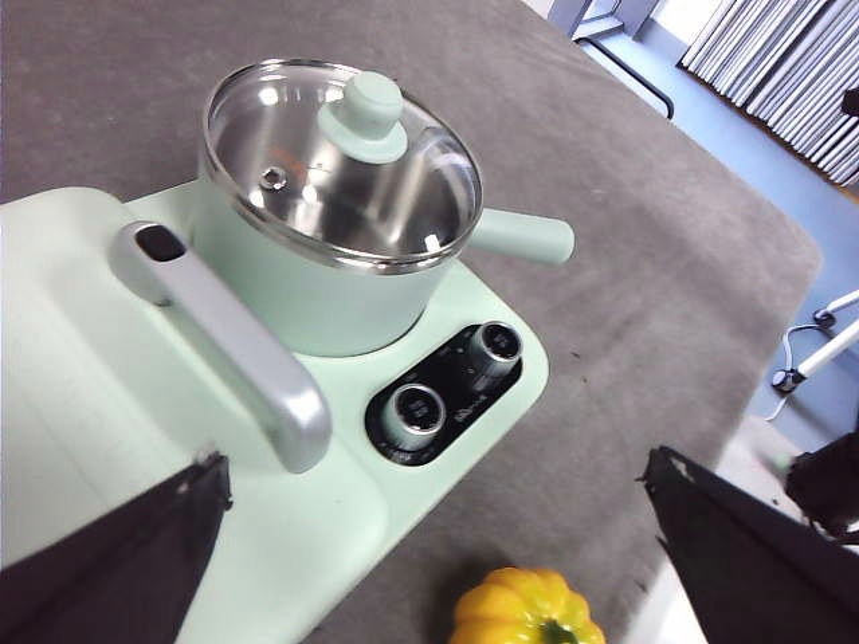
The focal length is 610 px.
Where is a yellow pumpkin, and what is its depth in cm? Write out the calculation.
Location: (520, 607)
Edge pixels: (457, 605), (587, 605)
Size in the image = 587 - 457 = 130 px
Physical size ≈ 7.2 cm
Distance from the camera = focal length * physical size / size in the image = 610 * 7.2 / 130 = 33.8 cm
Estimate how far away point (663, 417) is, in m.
0.520
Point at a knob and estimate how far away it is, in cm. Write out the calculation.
Location: (412, 415)
Edge pixels: (394, 444), (430, 390)
Size in the image = sqrt((430 - 394)^2 + (444 - 390)^2) = 65 px
Physical size ≈ 3.7 cm
Distance from the camera = focal length * physical size / size in the image = 610 * 3.7 / 65 = 34.7 cm
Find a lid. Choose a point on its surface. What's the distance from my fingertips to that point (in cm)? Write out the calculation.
Where the fingertips would meet: pixel (444, 469), depth ≈ 12.3 cm
Lid: pixel (359, 181), depth ≈ 32.1 cm
Ahead = object depth - fingertip depth = 32.1 - 12.3 = 19.8 cm
Right of the fingertips ≈ -4.3 cm
Down from the fingertips ≈ -10.4 cm
Straight-line distance = sqrt(ahead^2 + right^2 + down^2) = sqrt(19.8^2 + (-4.3)^2 + (-10.4)^2) = 22.8 cm
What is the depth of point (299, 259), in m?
0.298
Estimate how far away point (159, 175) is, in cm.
47.2
